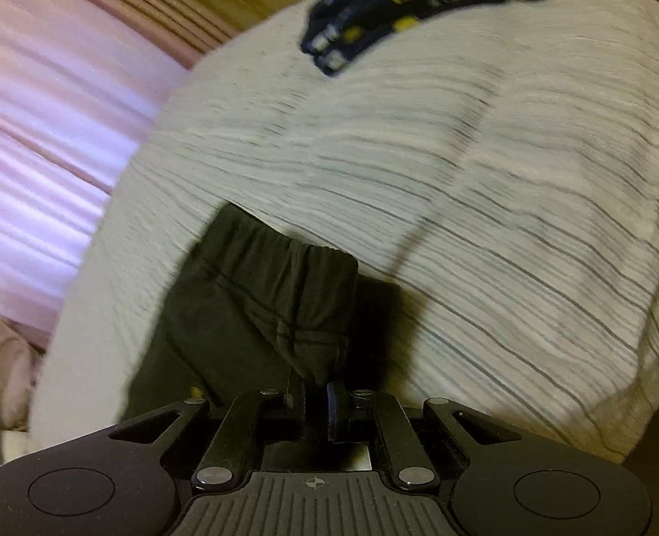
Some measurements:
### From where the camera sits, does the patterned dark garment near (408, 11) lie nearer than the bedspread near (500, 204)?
No

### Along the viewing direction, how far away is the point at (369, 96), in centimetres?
30.4 centimetres

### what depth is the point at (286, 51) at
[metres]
0.546 metres

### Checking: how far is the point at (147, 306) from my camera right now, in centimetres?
47.4 centimetres

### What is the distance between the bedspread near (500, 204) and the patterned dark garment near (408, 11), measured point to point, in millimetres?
262 millimetres

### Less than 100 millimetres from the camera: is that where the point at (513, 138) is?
No

